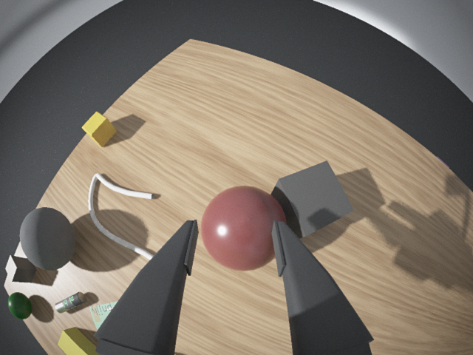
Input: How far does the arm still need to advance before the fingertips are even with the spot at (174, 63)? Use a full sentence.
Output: Looking down the gripper's axis, the fingertips are behind the spot at (174, 63) by 300 millimeters.
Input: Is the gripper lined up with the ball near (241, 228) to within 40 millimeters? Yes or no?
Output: Yes
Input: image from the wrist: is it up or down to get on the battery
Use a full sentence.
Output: To be aimed dead at the battery, I should move in my camera view down.
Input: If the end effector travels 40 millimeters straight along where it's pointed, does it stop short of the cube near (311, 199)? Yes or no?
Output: Yes
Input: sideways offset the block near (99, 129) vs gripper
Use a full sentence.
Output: Measured left/right from the fingertips, the block near (99, 129) sits 179 millimeters left.
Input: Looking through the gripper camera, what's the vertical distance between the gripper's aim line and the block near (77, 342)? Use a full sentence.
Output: The TCP, moving up or down in the tool frame to center on the block near (77, 342), needs to go 145 millimeters down.
